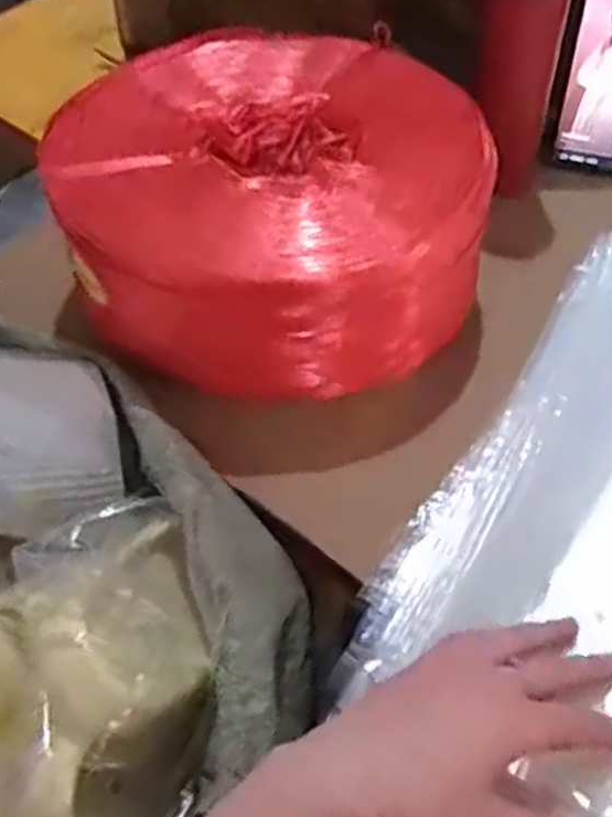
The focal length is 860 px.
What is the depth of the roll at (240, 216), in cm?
61.4
